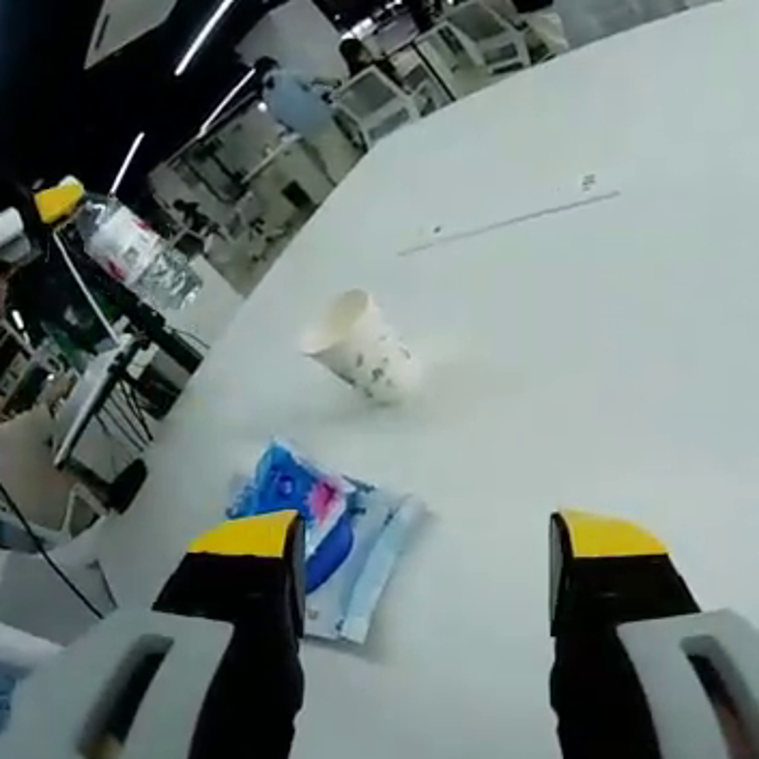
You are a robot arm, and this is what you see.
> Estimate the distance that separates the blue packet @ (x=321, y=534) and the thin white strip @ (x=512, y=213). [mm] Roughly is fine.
360
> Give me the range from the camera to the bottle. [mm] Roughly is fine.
351
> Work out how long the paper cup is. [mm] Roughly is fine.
94
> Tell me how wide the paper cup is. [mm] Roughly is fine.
57
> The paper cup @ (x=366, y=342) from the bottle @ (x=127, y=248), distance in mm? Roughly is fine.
241
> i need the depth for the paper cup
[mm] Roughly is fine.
335
